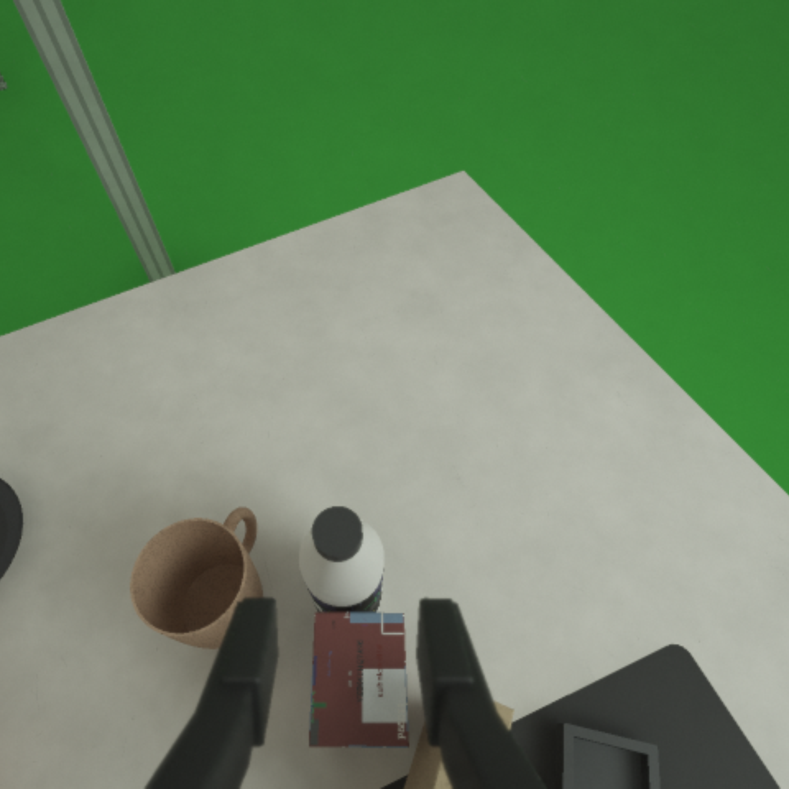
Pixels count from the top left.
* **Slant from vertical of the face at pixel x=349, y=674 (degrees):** 90
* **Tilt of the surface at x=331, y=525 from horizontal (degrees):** 0
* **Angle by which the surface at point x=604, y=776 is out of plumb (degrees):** 90
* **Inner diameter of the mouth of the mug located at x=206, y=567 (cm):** 7.7
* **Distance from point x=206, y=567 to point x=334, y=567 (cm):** 19.4
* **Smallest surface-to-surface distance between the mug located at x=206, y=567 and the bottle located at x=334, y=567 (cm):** 3.9
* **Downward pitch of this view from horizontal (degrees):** 58
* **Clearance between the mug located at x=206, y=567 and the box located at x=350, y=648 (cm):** 5.6
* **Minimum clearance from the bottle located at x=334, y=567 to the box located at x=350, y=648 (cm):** 0.8
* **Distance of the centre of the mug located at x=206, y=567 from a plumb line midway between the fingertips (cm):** 14.2
